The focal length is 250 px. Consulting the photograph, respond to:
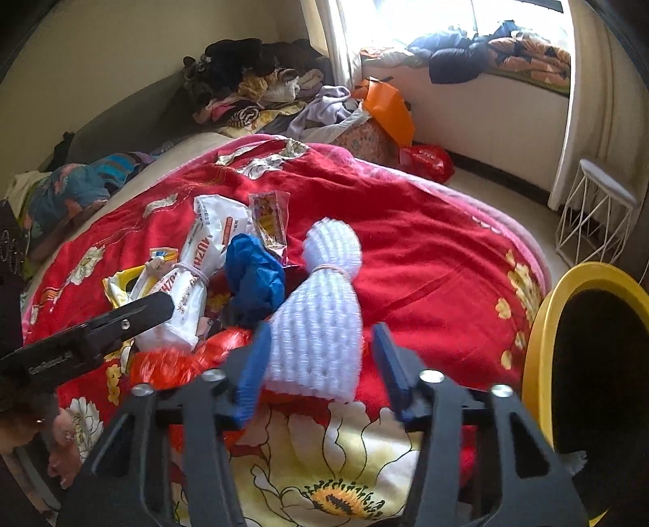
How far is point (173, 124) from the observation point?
1476 millimetres

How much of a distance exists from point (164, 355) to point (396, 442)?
5.79 inches

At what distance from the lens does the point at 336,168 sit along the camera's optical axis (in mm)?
319

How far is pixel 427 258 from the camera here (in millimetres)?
215

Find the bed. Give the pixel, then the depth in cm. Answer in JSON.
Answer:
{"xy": [405, 243], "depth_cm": 23.3}

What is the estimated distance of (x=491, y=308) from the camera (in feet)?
0.552

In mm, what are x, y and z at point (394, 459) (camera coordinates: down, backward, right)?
(111, -107, 41)

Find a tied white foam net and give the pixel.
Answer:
(321,320)

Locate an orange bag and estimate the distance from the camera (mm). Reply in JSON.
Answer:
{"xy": [390, 110], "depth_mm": 1161}

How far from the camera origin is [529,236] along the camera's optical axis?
23.5 centimetres

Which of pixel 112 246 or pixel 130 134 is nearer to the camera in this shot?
pixel 112 246

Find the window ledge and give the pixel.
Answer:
(527,82)

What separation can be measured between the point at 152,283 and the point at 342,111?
1.367 meters

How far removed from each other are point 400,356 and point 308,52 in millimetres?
2009

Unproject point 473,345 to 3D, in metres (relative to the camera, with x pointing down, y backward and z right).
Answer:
(0.057, -0.150, 0.109)

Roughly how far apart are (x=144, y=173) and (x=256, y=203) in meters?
1.318

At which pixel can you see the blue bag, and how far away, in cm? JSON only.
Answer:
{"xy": [256, 280], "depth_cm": 16.8}

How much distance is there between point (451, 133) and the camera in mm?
1207

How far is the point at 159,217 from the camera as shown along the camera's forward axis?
0.366 m

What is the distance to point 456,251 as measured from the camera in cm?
21.0

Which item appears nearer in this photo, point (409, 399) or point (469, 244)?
point (409, 399)

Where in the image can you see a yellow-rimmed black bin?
[568,324]

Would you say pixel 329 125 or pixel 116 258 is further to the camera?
pixel 329 125
